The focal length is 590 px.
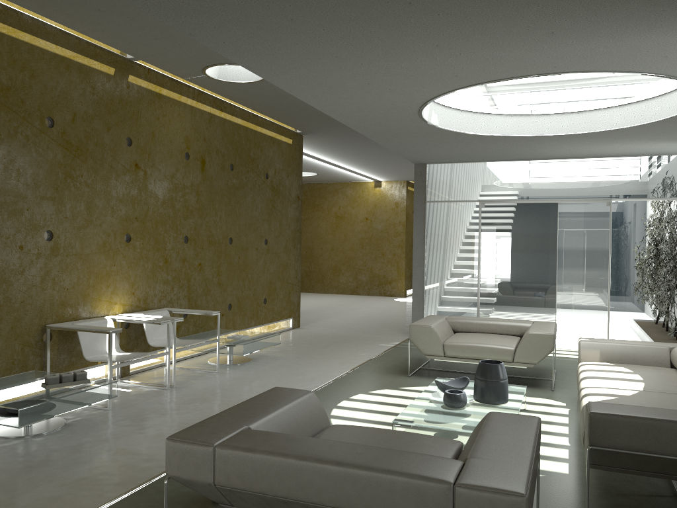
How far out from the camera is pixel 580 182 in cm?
824

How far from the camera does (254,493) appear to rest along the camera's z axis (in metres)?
2.34

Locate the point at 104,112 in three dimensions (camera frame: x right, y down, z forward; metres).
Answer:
(-2.30, -1.39, 5.77)

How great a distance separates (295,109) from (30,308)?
177 inches

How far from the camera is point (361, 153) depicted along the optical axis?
38.9 ft

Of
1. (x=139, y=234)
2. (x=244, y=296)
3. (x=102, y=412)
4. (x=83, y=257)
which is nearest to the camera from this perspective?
(x=102, y=412)

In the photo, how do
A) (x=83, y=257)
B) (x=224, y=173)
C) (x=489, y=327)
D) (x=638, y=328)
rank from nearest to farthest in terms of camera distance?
1. (x=83, y=257)
2. (x=489, y=327)
3. (x=224, y=173)
4. (x=638, y=328)

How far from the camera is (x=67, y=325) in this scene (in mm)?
5155

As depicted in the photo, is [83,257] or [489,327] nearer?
[83,257]

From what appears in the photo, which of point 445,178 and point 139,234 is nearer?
point 139,234

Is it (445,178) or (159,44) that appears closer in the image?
(159,44)

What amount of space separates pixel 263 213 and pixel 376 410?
14.8 feet

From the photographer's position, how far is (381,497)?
7.00ft

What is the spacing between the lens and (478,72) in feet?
14.3

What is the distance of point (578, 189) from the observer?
8.24 meters

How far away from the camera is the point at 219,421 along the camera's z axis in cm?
271

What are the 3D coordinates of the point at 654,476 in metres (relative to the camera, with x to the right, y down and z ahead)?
(1.64, 1.15, 3.04)

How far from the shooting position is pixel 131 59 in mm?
6074

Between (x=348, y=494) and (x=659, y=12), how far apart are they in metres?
2.99

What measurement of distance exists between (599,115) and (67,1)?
528cm

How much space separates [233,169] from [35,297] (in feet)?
11.6

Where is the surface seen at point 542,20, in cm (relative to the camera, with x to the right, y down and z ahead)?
(116, -133, 334)

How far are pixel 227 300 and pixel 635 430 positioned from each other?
5.84 metres
